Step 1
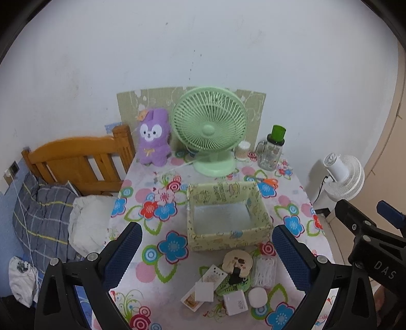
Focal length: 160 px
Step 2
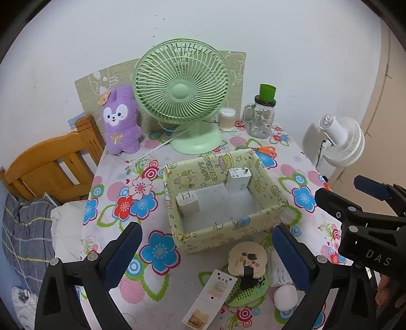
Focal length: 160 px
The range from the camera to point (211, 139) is 49.8 cm.
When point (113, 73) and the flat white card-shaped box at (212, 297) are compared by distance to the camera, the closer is the flat white card-shaped box at (212, 297).
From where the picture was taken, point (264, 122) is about 47.5 cm away.
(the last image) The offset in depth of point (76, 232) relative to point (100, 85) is -6.7 cm.
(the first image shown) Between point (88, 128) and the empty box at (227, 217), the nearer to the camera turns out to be the empty box at (227, 217).
